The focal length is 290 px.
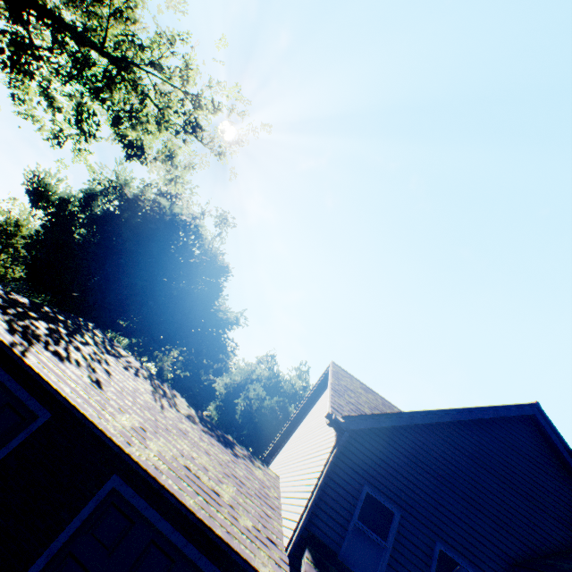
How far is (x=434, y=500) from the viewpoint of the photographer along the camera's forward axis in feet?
24.2

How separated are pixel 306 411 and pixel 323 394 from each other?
227 centimetres

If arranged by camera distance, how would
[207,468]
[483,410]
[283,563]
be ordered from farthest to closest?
[483,410], [207,468], [283,563]

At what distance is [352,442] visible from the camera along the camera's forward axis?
7.72 meters

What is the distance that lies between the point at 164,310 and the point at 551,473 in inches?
1403

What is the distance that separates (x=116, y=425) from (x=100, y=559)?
7.74ft

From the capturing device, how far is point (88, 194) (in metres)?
26.4

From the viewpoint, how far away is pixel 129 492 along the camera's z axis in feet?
20.0

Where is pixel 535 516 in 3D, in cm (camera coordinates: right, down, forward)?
(676, 623, 774)

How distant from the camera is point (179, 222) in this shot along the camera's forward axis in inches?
1300

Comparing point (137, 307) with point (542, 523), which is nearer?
point (542, 523)

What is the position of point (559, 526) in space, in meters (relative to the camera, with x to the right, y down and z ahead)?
(7.37, 6.50, 7.72)

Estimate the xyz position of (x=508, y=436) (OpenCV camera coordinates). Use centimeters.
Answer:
(694, 469, 890)

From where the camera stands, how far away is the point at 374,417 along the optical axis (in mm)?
7738

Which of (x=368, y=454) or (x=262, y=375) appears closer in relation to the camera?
(x=368, y=454)

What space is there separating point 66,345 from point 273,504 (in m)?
7.44

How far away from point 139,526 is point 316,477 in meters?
3.99

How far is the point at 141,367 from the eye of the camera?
38.7 feet

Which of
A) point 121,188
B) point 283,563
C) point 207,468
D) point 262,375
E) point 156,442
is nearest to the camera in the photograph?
point 283,563

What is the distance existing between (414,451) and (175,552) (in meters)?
6.24

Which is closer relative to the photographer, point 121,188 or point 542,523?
point 542,523

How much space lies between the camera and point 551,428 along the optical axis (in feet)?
29.2

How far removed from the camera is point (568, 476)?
8602 mm
